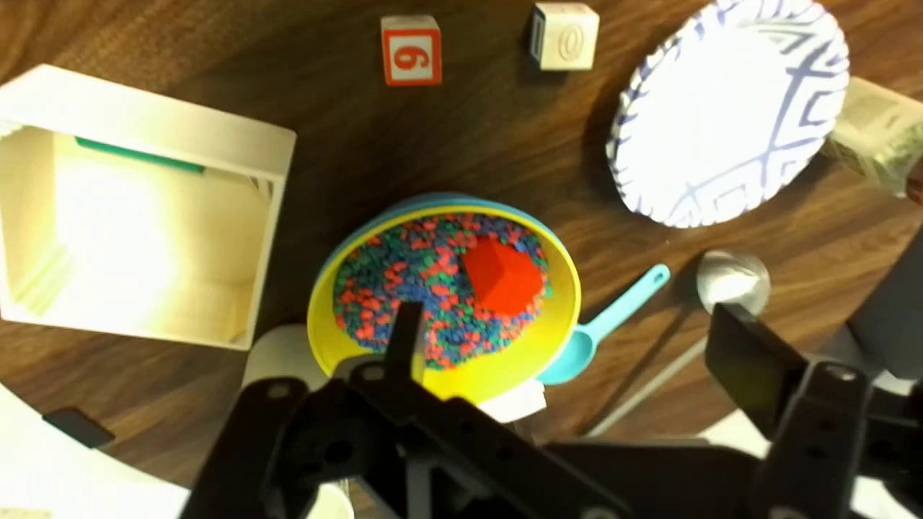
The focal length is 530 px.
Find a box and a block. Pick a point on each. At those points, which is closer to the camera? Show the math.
Box: pixel (142, 174), depth ≈ 32.4 cm
Block: pixel (412, 38), depth ≈ 28.2 cm
Compare the depths: 28.2 < 32.4
Answer: block
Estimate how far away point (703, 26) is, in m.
0.293
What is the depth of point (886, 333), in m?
1.239
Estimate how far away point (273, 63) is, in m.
0.301
